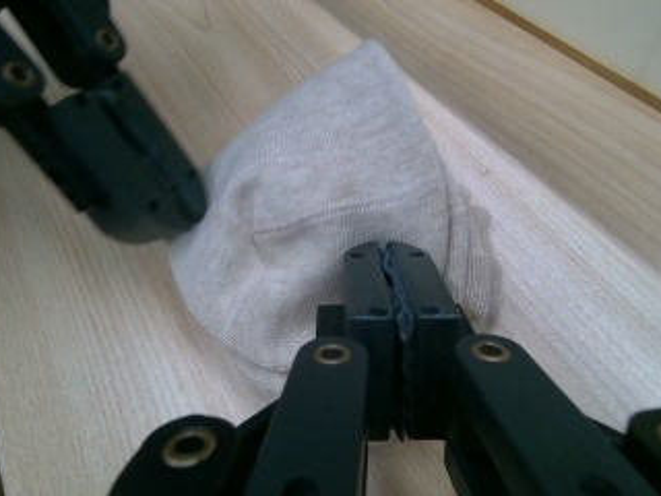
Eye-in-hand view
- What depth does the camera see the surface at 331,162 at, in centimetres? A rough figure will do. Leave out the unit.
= 10
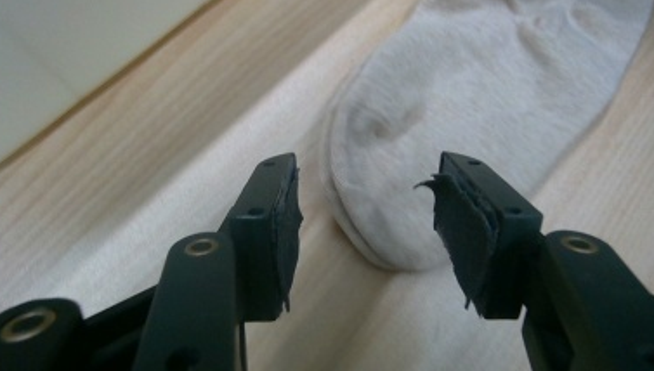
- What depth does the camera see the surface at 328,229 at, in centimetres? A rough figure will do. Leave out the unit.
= 13
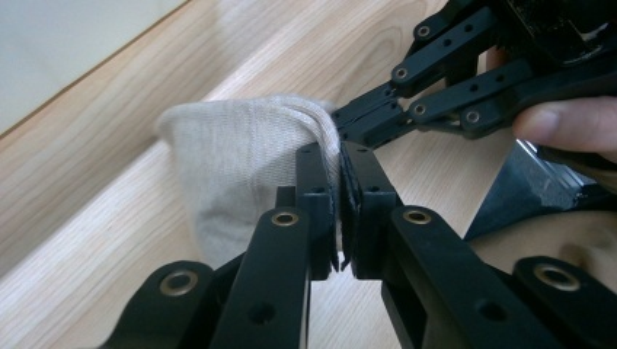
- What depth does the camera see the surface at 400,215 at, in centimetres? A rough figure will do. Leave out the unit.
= 7
